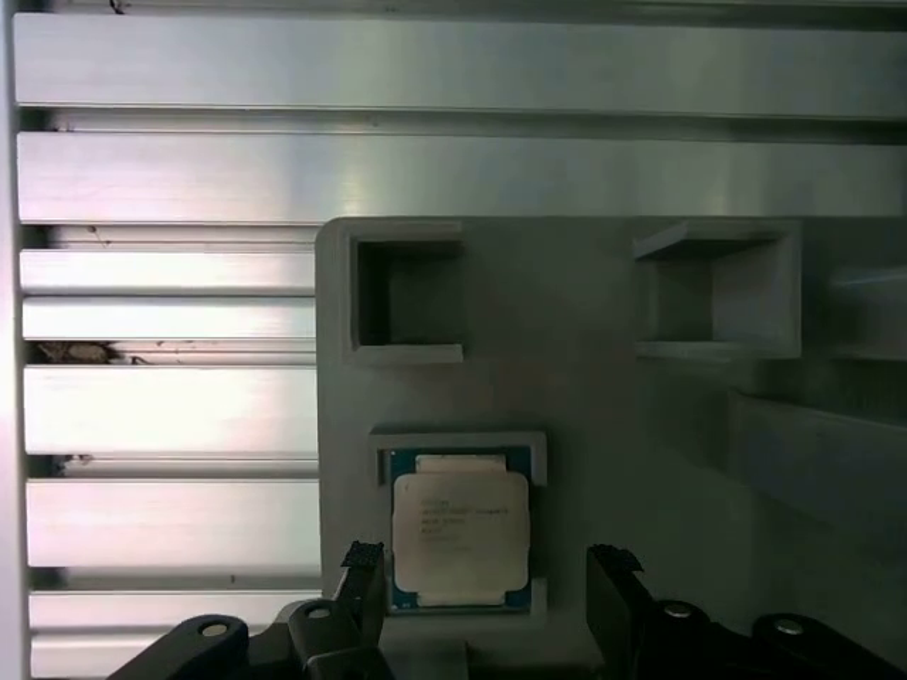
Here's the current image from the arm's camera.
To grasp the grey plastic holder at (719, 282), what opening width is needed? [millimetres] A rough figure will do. roughly 49 mm
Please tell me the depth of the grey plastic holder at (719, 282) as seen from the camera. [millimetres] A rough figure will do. roughly 184 mm
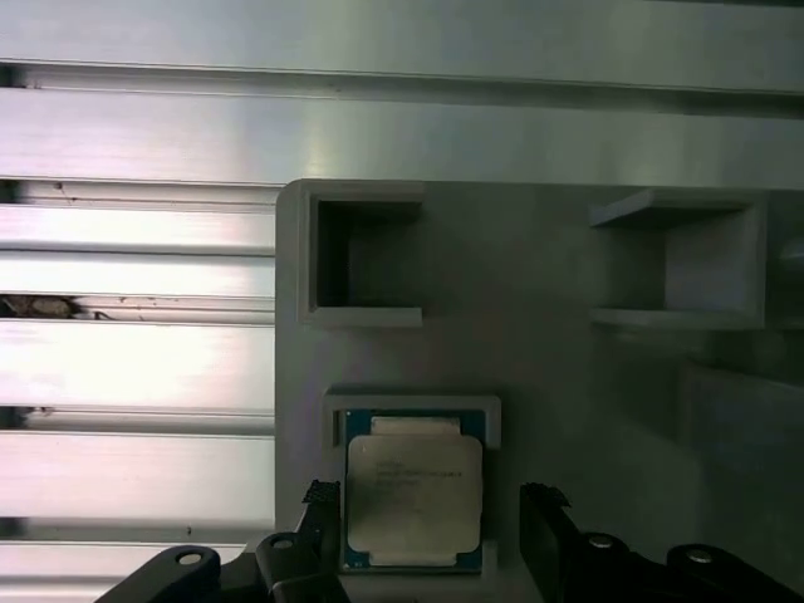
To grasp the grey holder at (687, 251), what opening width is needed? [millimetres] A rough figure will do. roughly 46 mm
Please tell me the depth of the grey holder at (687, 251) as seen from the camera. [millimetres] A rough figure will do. roughly 158 mm
